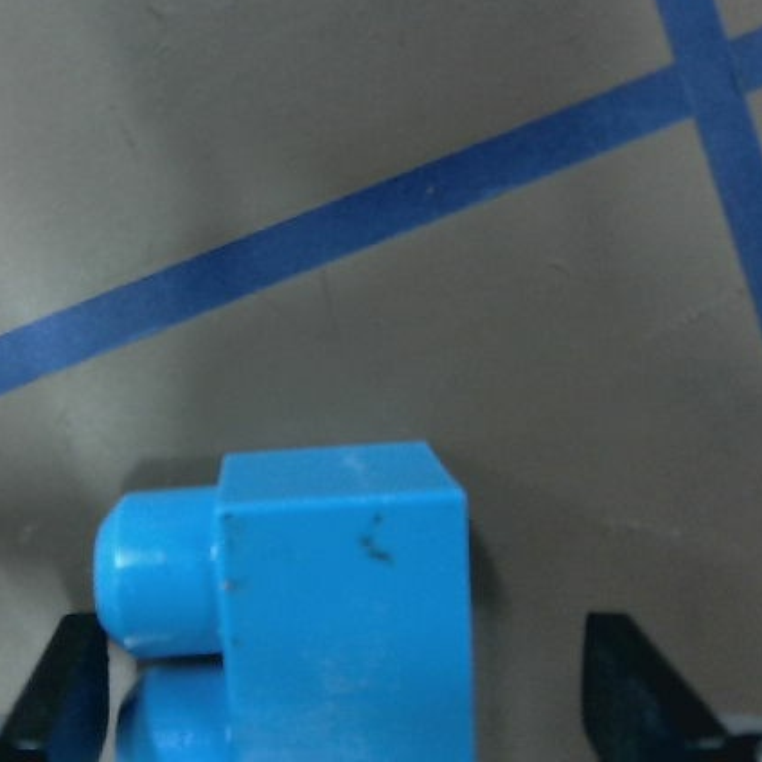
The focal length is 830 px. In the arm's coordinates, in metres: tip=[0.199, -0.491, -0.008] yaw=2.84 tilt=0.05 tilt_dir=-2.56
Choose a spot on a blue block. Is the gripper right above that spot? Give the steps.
Blue block: at (324, 559)
Spot straight below the gripper: (351, 632)
Offset right in the picture ≈ -0.007 m
Offset up in the picture ≈ 0.026 m
Picture right, in the arm's axes = (cos(yaw), sin(yaw)) = (cos(2.84), sin(2.84)) = (-0.955, 0.297)
Picture up, in the arm's axes = (-sin(yaw), cos(yaw)) = (-0.297, -0.955)
Move = offset right * picture right + offset up * picture up = -0.007 * (-0.955, 0.297) + 0.026 * (-0.297, -0.955) = (-0.001, -0.027) m
Goal = tip + move = (0.199, -0.491) + (-0.001, -0.027) = (0.198, -0.518) m
Distance to move = sqrt((-0.001)^2 + (-0.027)^2) = 0.027 m
Lined up (within 0.02 m)? 0.027 >= 0.02, so no
